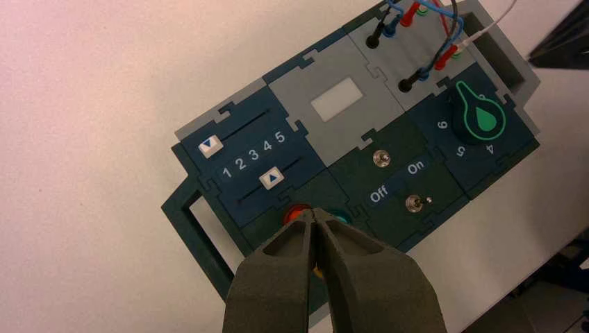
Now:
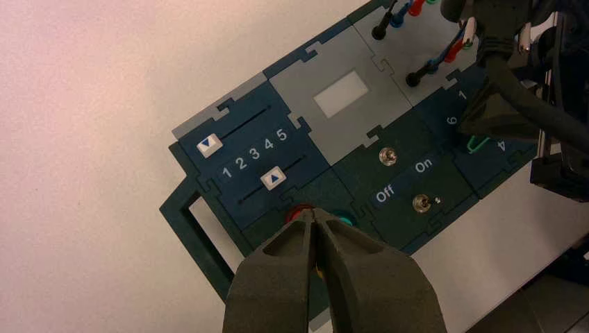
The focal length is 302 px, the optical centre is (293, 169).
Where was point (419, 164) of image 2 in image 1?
[411, 166]
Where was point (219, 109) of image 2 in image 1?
[220, 112]
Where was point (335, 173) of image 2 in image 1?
[331, 173]
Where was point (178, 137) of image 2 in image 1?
[180, 138]
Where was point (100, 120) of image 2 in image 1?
[104, 123]
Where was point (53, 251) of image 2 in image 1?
[55, 251]
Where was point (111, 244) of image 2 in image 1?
[112, 244]
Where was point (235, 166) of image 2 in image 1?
[234, 166]
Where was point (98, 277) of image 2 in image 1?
[98, 276]
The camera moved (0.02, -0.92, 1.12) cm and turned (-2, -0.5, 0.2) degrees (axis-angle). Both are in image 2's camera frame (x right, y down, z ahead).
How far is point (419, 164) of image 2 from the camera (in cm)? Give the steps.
Same point in image 1: (411, 166)
Lens distortion: small
With the camera's turn undone = (411, 166) rotated by (2, 0.5, -0.2) degrees = (414, 155)
Disparity in y = 155 - 164 = -9 px, too small to triangulate
Depth ≈ 28.3 cm
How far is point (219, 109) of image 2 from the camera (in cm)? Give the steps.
Same point in image 1: (220, 112)
Lens distortion: small
With the camera's turn undone = (220, 112) rotated by (2, 0.5, -0.2) degrees = (222, 101)
Disparity in y = 101 - 109 = -8 px, too small to triangulate
Depth ≈ 27.2 cm
